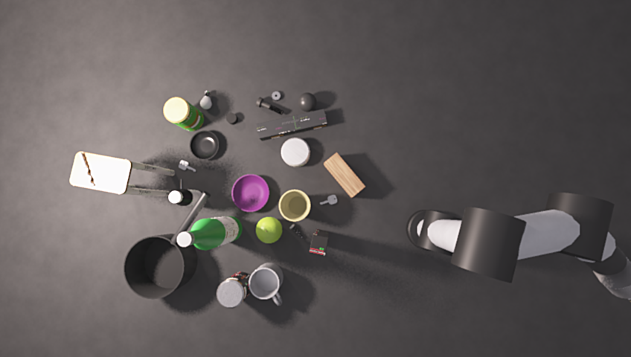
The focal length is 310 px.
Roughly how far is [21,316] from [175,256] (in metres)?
0.508

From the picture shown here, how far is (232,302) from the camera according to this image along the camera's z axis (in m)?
0.825

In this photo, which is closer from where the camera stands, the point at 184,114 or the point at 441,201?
the point at 184,114

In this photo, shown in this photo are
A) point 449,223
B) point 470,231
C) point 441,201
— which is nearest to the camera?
point 470,231

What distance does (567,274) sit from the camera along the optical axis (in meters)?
0.898

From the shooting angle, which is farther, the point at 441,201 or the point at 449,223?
the point at 441,201

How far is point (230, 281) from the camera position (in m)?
0.830

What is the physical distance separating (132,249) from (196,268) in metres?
0.179

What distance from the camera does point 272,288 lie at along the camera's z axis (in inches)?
36.49

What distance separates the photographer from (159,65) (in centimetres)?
100.7

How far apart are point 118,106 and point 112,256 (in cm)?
46.8

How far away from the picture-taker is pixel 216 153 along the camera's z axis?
3.123 ft

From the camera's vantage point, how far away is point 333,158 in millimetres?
899

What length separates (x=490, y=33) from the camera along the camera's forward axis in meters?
0.969

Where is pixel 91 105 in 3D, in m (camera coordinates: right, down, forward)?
(-0.716, -0.235, 1.006)

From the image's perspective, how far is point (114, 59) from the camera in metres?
1.016

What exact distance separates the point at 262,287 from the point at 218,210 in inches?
10.43

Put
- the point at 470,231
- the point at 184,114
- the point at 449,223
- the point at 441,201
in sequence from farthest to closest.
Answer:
the point at 441,201 > the point at 184,114 > the point at 449,223 > the point at 470,231

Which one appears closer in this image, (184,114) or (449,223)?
(449,223)

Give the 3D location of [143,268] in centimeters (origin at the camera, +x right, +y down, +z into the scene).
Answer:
(-51.5, 26.9, 94.4)

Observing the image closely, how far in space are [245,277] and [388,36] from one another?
84.7 centimetres

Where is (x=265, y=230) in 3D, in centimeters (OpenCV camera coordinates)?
(-14.0, 14.4, 87.8)

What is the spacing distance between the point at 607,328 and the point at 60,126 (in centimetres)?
174.1
